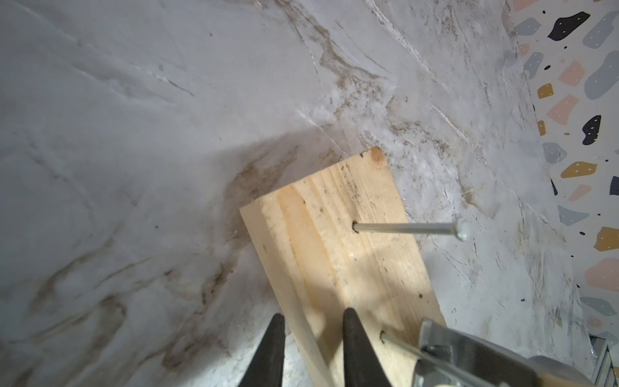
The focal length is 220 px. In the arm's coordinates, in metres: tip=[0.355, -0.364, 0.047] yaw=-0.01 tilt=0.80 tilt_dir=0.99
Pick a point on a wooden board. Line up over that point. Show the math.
Wooden board: at (338, 251)
Spot straight below the gripper: (305, 324)
Gap right in the picture ≈ 0.013 m
Gap up in the picture ≈ 0.029 m
Picture right, in the arm's axes = (cos(yaw), sin(yaw)) = (cos(-0.01), sin(-0.01)) = (1.000, -0.010)
Picture up, in the arm's axes = (-sin(yaw), cos(yaw)) = (0.010, 1.000)
Move = gap right · picture right + gap up · picture up = 0.013 · (1.000, -0.010) + 0.029 · (0.010, 1.000) = (0.013, 0.029) m
Goal = tip + move = (0.355, -0.364) + (0.013, 0.029) = (0.368, -0.335) m
Distance to move = √(0.013² + 0.029²) = 0.032 m
Lined up to begin with (within 0.02 m)? 0.032 ≥ 0.02, so no
